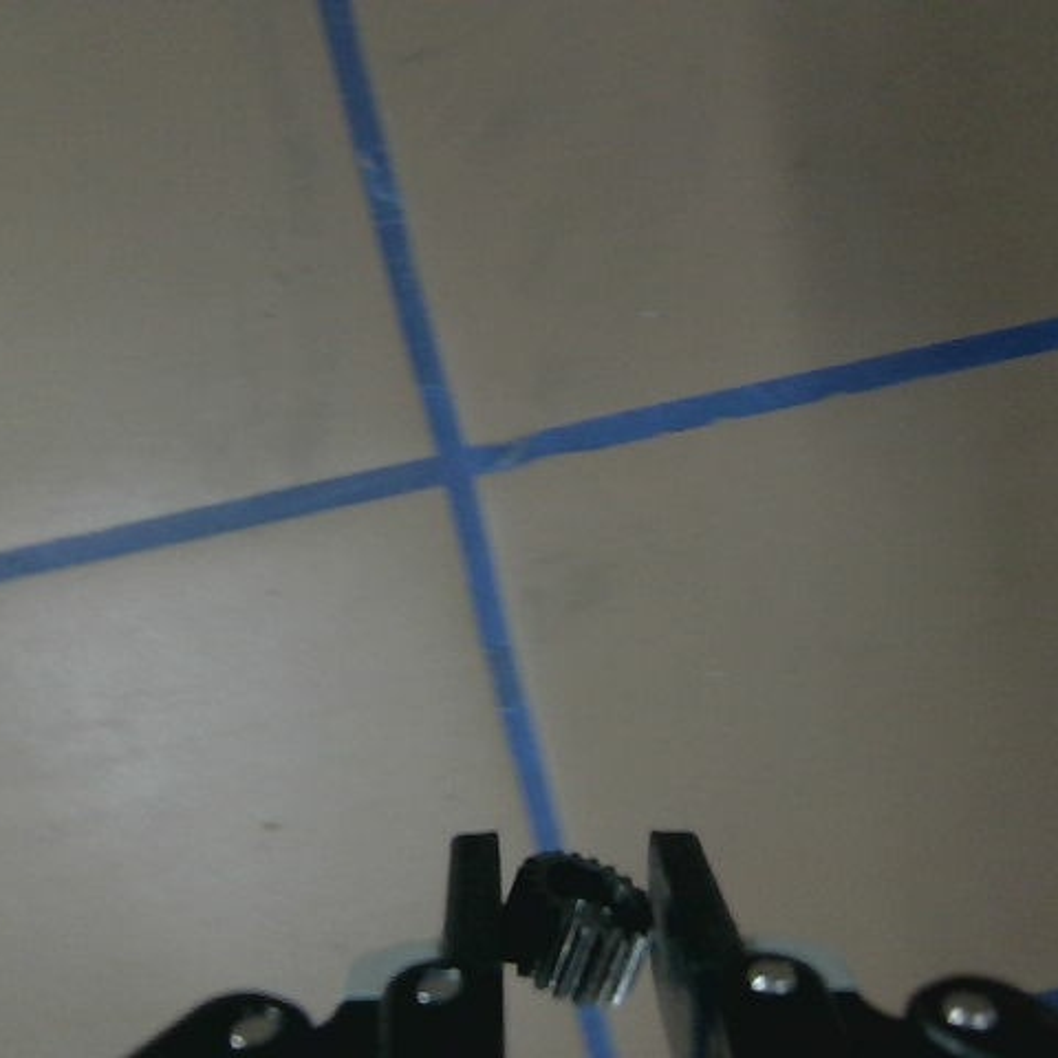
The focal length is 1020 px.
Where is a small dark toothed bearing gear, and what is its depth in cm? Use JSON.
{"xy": [574, 915], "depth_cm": 14.9}
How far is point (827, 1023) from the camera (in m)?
0.105
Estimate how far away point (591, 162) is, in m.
0.299
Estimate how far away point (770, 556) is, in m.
0.326
